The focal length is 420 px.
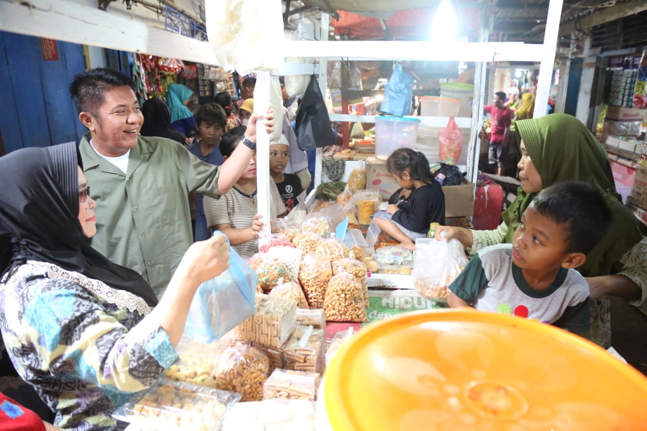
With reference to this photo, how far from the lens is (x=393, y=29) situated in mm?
5730

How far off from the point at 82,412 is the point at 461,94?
167 inches

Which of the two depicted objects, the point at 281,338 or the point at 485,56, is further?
the point at 485,56

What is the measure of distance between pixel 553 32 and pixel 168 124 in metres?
3.90

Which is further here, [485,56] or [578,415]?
[485,56]

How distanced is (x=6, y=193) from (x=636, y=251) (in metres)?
2.42

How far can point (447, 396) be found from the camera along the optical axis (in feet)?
1.90

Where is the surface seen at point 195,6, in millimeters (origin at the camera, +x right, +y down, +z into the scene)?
(-1887, -3082, 6168)

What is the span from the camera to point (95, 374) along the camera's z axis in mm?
981

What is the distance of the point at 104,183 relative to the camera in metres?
1.99

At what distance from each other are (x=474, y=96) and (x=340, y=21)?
238 centimetres

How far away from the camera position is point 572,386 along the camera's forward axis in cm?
60

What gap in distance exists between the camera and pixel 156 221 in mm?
2100

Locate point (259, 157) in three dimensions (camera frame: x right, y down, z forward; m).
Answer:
(-0.30, -0.27, 1.96)

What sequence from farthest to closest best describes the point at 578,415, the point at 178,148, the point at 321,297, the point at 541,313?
the point at 178,148
the point at 321,297
the point at 541,313
the point at 578,415

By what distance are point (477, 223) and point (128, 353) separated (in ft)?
13.1

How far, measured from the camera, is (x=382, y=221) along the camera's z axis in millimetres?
3150

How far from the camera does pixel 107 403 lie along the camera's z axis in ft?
3.98

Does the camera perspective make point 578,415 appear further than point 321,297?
No

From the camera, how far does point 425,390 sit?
23.1 inches

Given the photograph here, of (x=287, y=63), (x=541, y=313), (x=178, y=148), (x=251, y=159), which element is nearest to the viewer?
(x=541, y=313)

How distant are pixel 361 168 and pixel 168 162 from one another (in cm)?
246

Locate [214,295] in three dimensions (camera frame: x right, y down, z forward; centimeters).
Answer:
(-31, 23, 121)
